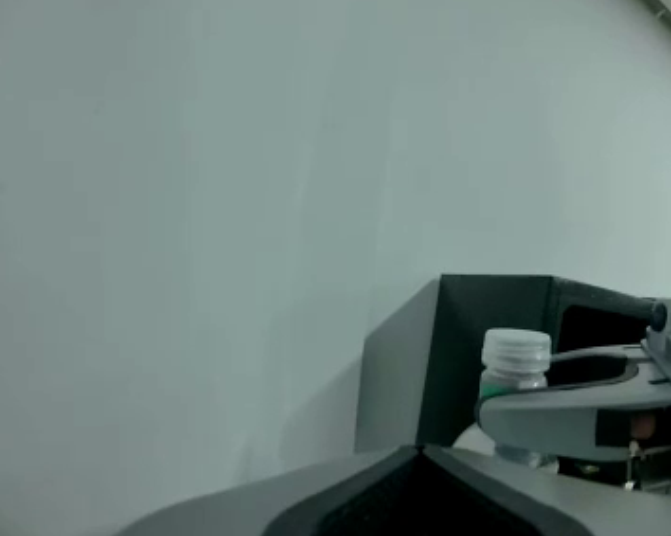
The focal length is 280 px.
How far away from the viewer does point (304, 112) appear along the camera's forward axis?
1.826 feet

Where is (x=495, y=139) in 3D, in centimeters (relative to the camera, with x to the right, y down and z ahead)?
(39.5, -35.2, 64.7)

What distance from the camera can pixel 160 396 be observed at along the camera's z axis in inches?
20.90

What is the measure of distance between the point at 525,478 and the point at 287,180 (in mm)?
565

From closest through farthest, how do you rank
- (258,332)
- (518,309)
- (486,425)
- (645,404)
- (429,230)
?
(645,404)
(486,425)
(518,309)
(258,332)
(429,230)

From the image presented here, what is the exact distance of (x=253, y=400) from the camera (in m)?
0.548

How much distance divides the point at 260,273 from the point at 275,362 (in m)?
0.173

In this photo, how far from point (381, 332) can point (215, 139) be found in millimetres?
526

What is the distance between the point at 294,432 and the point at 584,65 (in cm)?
141.5

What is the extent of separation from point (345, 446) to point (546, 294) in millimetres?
512

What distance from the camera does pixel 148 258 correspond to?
1.743 feet

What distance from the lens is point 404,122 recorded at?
2.089 ft

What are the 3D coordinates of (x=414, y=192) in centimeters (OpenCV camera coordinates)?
(17.4, -17.8, 64.0)

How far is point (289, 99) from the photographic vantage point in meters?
0.556

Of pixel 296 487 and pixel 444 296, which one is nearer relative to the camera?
pixel 296 487

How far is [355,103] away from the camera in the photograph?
569 millimetres

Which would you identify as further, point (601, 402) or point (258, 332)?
point (258, 332)

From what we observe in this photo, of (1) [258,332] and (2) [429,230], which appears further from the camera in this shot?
(2) [429,230]

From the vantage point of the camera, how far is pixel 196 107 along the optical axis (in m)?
0.538

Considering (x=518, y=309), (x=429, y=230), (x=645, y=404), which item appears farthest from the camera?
(x=429, y=230)

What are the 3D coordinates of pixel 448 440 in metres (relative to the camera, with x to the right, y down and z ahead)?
(0.210, 0.343, 0.472)

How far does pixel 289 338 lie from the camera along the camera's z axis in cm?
55.4

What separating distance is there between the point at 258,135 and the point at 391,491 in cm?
60.1
